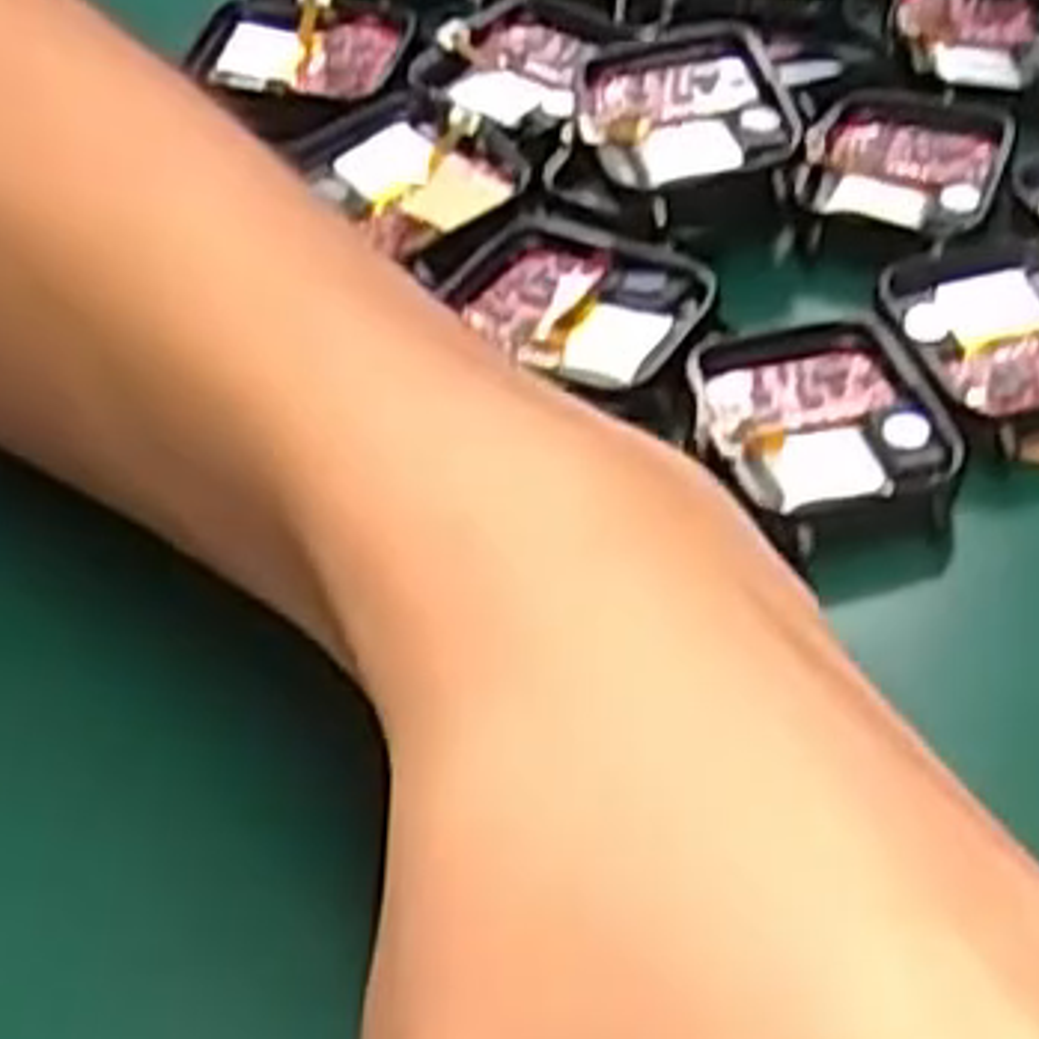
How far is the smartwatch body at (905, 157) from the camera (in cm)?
32.5
